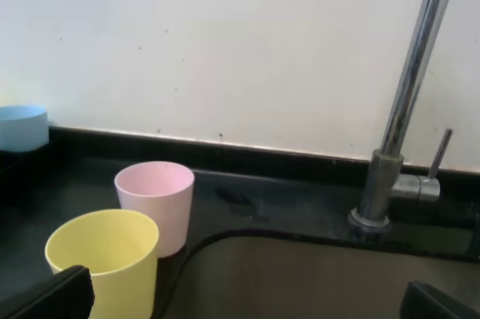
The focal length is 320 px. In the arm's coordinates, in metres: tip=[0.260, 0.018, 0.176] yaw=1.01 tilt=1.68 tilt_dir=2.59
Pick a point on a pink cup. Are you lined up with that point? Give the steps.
Pink cup: at (155, 206)
Going straight down, the gripper lands: below the picture
Gap right in the picture: about -0.095 m
Gap up in the picture: about 0.170 m
Picture right, in the arm's axes = (cos(yaw), sin(yaw)) = (cos(1.01), sin(1.01)) = (0.532, 0.847)
Picture up, in the arm's axes = (-sin(yaw), cos(yaw)) = (-0.847, 0.532)
Move = gap right * picture right + gap up * picture up = -0.095 * (0.532, 0.847) + 0.170 * (-0.847, 0.532) = (-0.195, 0.010) m
Target = tip + move = (0.260, 0.018) + (-0.195, 0.010) = (0.065, 0.028) m
Distance to move = sqrt((-0.195)^2 + 0.010^2) = 0.195 m
Lined up (within 0.02 m)? 0.195 >= 0.02, so no
